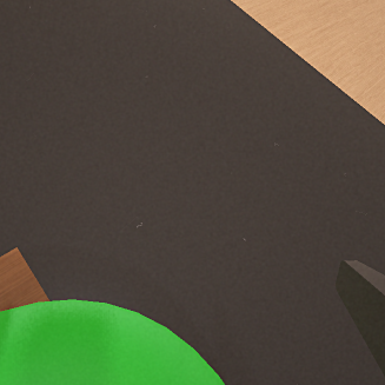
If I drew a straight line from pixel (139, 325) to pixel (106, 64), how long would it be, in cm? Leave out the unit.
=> 24
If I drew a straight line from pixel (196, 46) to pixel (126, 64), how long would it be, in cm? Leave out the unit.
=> 9
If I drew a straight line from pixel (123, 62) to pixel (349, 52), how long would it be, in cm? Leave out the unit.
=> 173
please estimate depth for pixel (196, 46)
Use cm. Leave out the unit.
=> 36
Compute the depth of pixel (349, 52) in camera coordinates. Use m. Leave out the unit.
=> 1.71
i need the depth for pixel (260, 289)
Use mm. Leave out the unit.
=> 253
